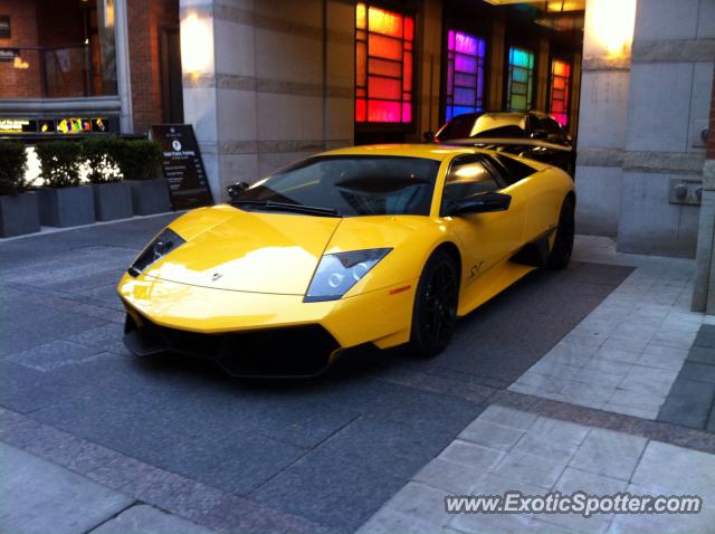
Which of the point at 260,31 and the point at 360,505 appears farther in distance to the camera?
the point at 260,31

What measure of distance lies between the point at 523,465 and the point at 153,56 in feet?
42.3

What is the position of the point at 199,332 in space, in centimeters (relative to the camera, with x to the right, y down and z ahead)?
(-87, 36, 380)

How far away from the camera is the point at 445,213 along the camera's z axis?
15.9ft

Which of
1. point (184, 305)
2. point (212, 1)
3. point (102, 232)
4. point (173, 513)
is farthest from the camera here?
point (212, 1)

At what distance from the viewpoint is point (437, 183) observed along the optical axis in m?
4.94

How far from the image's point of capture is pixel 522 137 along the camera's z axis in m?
11.1

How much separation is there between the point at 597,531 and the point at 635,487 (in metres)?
0.41

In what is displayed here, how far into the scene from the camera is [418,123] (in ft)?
61.9

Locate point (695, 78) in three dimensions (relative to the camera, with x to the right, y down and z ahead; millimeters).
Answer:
(3707, -2065, 7609)

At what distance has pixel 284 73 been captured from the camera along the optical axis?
1309 cm

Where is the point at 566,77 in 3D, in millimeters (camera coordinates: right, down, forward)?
(8984, -8122, 29750)

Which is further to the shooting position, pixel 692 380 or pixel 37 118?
pixel 37 118

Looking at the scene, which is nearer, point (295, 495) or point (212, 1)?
point (295, 495)

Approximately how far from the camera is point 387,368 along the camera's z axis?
174 inches

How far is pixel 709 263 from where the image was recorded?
559 cm

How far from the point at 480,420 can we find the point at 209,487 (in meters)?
1.46

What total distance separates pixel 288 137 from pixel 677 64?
7498mm

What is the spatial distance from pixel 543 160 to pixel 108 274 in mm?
6856

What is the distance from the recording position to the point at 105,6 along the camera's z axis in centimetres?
1438

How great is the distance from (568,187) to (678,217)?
1.59 m

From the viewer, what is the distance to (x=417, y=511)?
280cm

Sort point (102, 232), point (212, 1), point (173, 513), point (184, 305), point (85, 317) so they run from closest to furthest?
point (173, 513)
point (184, 305)
point (85, 317)
point (102, 232)
point (212, 1)
